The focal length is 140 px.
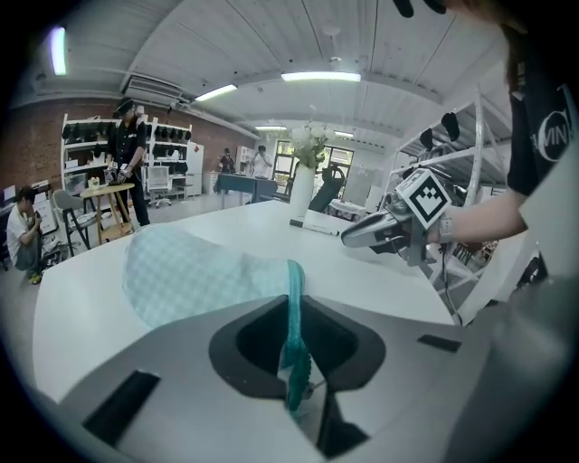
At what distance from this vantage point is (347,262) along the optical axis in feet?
0.854

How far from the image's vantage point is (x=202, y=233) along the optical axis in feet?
0.841

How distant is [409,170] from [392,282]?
1.829m

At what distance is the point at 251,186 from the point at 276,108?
3.141m

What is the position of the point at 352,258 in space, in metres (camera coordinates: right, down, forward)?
(0.129, 0.060, 0.280)

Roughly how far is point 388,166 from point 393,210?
5.358m

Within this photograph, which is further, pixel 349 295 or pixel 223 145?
pixel 223 145

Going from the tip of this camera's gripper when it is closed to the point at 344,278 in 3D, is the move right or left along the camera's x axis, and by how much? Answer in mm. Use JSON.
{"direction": "right", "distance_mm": 77}

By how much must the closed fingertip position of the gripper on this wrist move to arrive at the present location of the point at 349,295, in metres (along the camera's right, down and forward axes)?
(0.074, 0.040, 0.069)

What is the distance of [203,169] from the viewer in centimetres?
375.6

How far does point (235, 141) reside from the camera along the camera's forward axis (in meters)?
4.552

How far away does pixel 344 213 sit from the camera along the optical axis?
271.9 cm

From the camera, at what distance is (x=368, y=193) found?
15.360ft

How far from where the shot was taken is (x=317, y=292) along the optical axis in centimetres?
17.6

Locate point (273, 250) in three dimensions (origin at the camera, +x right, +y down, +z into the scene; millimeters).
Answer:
(-37, 37, 257)

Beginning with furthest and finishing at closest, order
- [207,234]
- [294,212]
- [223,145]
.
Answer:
[223,145] > [294,212] > [207,234]

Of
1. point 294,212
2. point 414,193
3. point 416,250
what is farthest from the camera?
point 294,212

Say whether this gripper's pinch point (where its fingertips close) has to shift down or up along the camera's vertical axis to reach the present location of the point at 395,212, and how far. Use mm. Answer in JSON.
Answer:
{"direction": "up", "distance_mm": 85}

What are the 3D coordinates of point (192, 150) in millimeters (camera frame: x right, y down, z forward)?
(-2727, -2179, 2894)

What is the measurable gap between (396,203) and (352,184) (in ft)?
17.951

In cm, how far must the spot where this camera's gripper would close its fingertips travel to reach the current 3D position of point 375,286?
16.9

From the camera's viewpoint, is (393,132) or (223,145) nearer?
(393,132)

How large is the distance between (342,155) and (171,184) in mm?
5585

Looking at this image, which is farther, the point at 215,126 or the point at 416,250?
the point at 215,126

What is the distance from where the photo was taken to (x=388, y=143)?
12.018 feet

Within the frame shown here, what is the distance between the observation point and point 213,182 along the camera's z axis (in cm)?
383.5

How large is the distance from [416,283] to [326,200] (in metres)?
0.922
